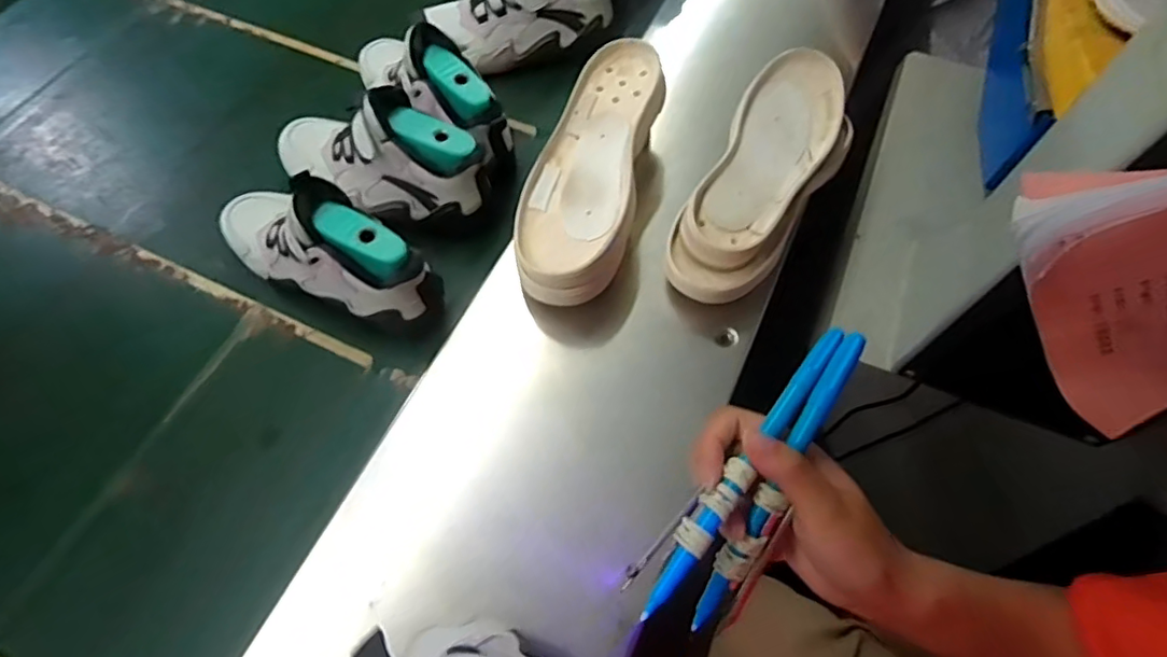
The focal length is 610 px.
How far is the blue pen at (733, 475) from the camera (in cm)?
29.0
